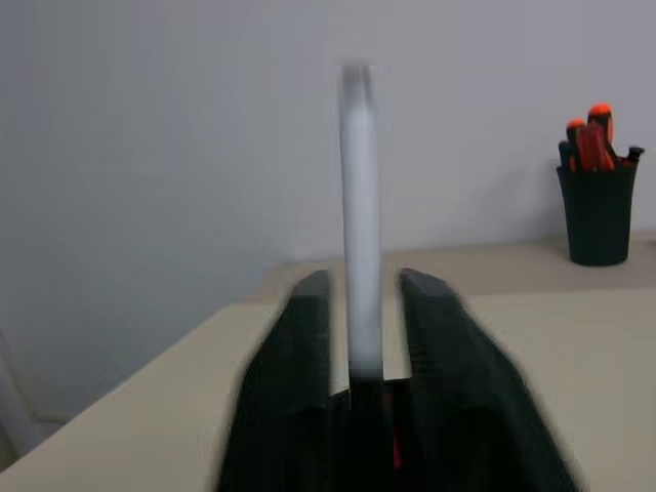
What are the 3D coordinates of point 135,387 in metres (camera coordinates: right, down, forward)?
(-0.206, 0.149, 0.425)

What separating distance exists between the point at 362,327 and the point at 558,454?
0.136 feet

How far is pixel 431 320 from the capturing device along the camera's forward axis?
71mm

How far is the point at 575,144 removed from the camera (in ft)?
1.53

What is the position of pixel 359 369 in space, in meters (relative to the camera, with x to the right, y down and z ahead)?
(0.006, 0.026, 0.085)

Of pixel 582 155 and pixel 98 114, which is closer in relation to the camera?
pixel 582 155

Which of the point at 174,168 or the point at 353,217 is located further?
the point at 174,168

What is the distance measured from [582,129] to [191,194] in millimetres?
672

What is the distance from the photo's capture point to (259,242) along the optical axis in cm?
80.2

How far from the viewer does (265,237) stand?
0.80 m

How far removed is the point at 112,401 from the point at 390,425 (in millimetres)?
422

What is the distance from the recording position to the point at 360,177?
0.09 m

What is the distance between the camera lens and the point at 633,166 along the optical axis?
461mm

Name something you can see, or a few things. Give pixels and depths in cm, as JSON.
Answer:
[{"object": "white marker", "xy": [358, 219], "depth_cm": 8.9}]

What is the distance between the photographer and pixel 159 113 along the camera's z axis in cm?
78.6

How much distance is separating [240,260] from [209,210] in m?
0.12

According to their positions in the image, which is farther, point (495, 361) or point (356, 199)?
point (356, 199)

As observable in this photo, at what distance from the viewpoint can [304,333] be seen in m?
0.07
